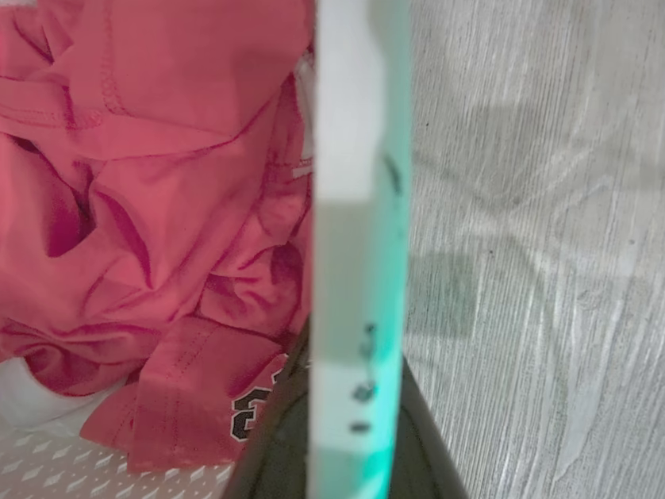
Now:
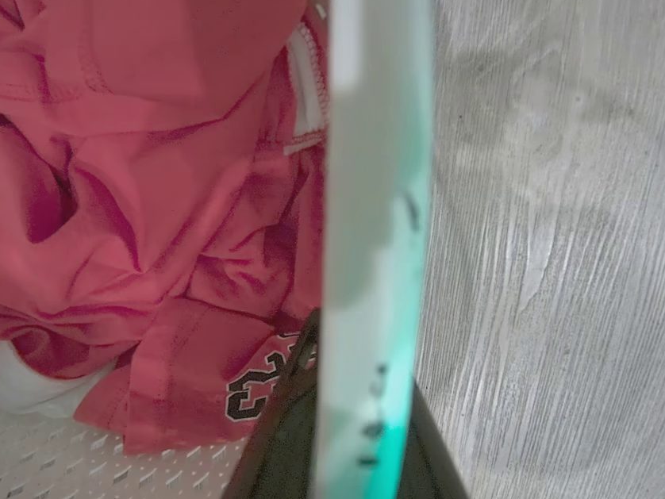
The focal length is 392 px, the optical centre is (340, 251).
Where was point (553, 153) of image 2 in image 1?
[602, 302]
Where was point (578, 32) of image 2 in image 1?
[633, 167]
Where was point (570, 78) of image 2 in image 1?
[622, 218]
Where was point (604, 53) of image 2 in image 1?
[663, 193]
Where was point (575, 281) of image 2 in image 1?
[626, 451]
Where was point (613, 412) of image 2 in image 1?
out of view
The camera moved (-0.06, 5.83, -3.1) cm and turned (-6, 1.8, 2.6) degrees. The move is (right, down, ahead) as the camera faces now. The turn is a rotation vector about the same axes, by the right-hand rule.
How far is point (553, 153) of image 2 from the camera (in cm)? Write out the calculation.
In image 1: (602, 302)
Lens distortion: small
With the camera's turn undone = (602, 302) rotated by (6, -1.8, -2.6) degrees = (584, 249)
Parallax in y = 249 - 153 = 96 px
Pixels from centre = 249 - 251 = -2 px
Depth = (focal length × move down - pixels from centre × move ahead) / parallax = (392 × 5.83 - (-2) × (-3.1)) / 96 = (2285.36 - 6.2) / 96 = 2279.16 / 96 = 23.7 cm
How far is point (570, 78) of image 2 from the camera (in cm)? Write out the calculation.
In image 1: (622, 218)
Lens distortion: small
With the camera's turn undone = (622, 218) rotated by (6, -1.8, -2.6) degrees = (605, 165)
Parallax in y = 165 - 78 = 87 px
Pixels from centre = 165 - 251 = -86 px
Depth = (focal length × move down - pixels from centre × move ahead) / parallax = (392 × 5.83 - (-86) × (-3.1)) / 87 = (2285.36 - 266.6) / 87 = 2018.76 / 87 = 23.2 cm
